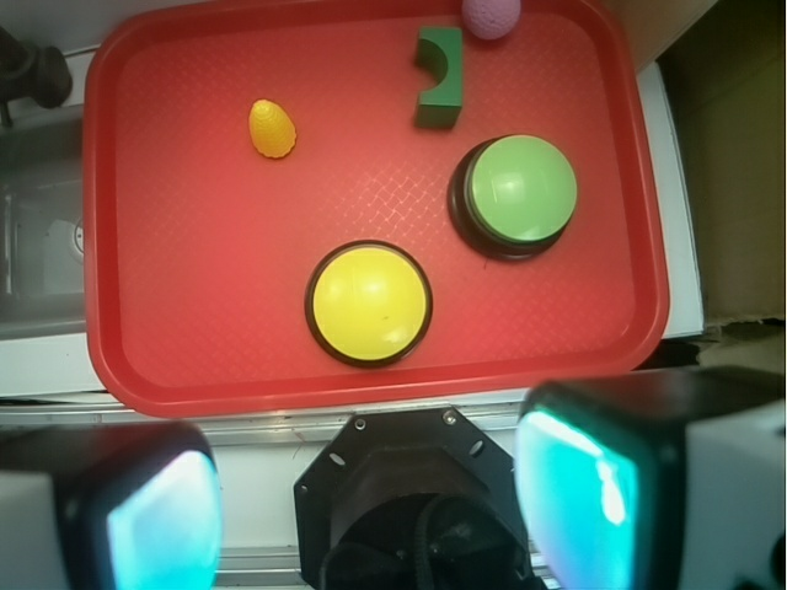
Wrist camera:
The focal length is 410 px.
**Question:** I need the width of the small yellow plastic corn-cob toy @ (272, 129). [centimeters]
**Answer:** About 3.0 centimeters.

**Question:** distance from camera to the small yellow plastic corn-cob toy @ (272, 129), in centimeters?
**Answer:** It's about 26.6 centimeters away.

